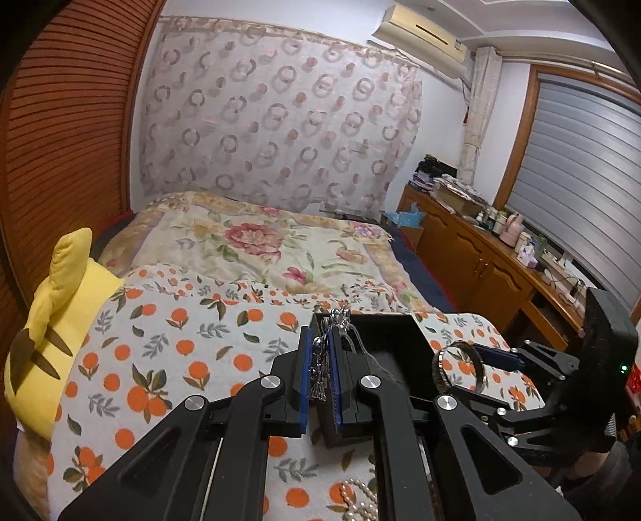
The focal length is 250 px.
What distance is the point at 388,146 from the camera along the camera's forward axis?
1870 millimetres

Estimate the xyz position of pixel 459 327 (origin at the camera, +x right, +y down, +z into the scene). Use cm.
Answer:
(25.5, 10.0, 39.2)

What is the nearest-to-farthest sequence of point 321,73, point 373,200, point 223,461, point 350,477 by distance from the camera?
point 223,461, point 350,477, point 321,73, point 373,200

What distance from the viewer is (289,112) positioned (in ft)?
5.242

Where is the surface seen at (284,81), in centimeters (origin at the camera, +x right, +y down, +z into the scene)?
(-26.8, -145.1, 143.7)

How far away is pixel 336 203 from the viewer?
6.974 feet

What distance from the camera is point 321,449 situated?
0.594 ft

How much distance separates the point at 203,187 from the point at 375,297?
67.72 inches

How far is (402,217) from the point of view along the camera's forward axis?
6.022 ft

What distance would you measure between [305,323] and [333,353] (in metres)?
0.215

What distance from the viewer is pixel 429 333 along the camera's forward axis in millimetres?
359

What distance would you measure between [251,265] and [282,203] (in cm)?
131.3

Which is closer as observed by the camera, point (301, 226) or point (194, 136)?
point (301, 226)

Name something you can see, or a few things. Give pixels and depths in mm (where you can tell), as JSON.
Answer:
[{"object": "bracelet", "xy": [459, 366]}, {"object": "floral bedspread", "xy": [260, 241], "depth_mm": 1040}, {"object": "pearl necklace", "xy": [357, 500]}, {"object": "yellow plush", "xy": [53, 321]}, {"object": "black open jewelry box", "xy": [397, 340], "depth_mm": 296}, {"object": "blanket", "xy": [180, 340], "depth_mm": 235}]

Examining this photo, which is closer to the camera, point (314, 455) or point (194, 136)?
point (314, 455)

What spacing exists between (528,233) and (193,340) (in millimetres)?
2051

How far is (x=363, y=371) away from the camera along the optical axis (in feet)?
0.292

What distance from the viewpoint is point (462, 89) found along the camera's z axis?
5.302ft
